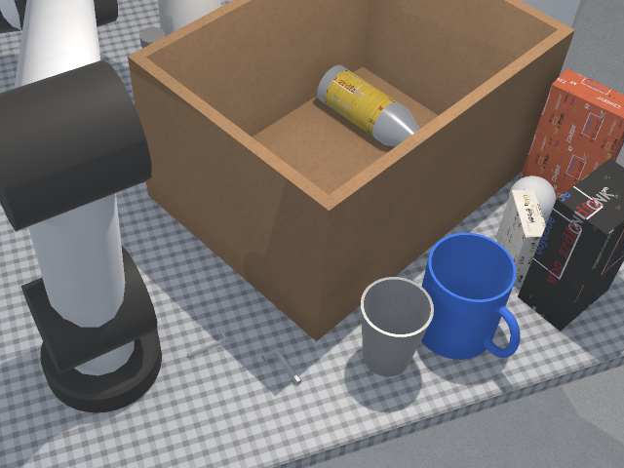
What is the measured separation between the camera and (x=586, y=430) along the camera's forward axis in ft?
6.11

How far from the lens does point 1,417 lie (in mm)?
872

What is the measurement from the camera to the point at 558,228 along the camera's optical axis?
89.3 cm

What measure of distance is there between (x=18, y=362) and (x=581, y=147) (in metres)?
0.69

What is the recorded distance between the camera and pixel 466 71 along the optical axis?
1.11 meters

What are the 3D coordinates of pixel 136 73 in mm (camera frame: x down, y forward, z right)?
(-173, 916, -188)

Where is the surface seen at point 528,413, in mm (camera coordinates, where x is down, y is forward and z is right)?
(393, 1881, 473)

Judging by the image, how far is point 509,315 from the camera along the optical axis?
0.87 meters

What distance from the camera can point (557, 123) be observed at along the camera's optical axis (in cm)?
101.9

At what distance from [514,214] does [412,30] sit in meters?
0.31

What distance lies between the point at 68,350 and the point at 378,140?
526 mm

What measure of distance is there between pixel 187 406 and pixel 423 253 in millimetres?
342

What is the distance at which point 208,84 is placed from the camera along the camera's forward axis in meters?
1.02

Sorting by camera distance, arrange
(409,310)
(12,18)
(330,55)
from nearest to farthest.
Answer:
1. (409,310)
2. (12,18)
3. (330,55)

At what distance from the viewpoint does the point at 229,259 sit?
1.00 meters

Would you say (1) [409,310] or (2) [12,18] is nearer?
(1) [409,310]

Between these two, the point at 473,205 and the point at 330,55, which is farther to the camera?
the point at 330,55

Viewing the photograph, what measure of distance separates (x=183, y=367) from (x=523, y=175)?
1.633 feet

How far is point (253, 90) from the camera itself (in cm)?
109.1

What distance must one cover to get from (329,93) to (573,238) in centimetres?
41.6

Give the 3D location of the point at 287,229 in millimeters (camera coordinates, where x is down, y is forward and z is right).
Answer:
(-4, 860, -25)

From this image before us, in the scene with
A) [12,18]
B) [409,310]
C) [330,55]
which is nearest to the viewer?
[409,310]

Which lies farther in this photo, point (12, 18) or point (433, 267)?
point (12, 18)
